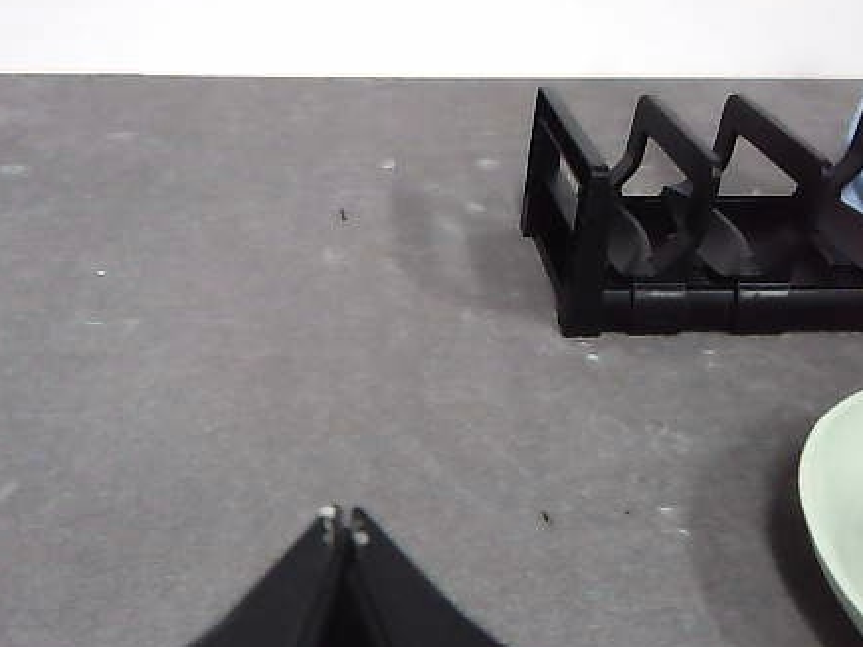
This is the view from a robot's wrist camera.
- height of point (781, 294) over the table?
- Its height is 1.8 centimetres.
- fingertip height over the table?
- I'd estimate 11.6 centimetres.
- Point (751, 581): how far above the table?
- It's 0.0 centimetres up.
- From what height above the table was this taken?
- The camera is at 21.1 centimetres.
